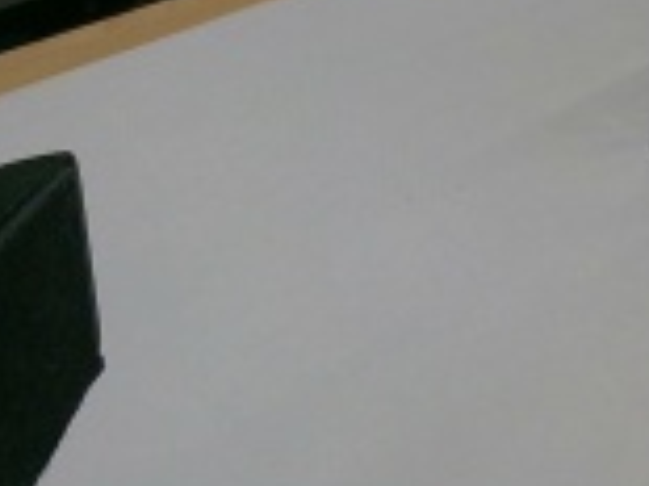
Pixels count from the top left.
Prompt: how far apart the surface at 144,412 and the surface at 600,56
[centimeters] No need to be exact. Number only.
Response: 27

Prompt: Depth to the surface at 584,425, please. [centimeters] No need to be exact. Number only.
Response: 24

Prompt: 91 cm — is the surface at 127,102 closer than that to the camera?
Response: yes

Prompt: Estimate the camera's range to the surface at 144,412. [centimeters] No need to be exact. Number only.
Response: 27

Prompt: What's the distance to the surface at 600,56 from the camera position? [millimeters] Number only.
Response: 410

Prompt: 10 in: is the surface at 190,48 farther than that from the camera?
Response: yes

